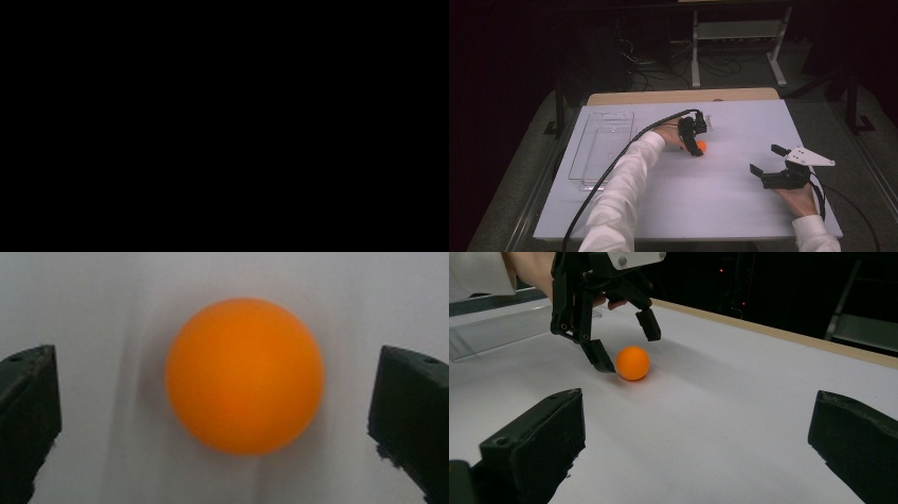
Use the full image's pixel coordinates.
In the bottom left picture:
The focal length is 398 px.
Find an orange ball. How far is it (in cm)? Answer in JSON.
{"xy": [245, 375], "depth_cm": 9.0}
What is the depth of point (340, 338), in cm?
12.5
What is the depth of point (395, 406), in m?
0.08
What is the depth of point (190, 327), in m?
0.10
